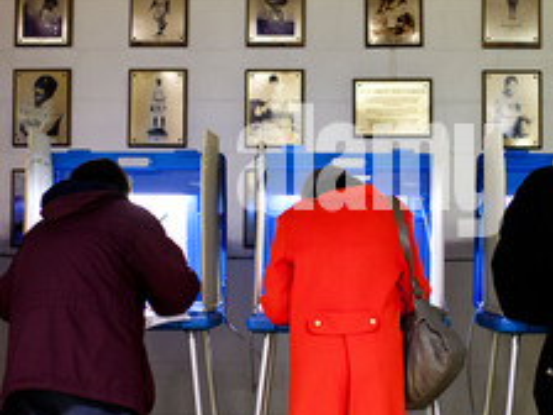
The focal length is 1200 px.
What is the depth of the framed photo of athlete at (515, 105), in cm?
459.0
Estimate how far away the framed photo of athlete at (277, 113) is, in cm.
459.8
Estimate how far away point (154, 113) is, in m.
4.602
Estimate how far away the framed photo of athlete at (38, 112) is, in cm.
462.1
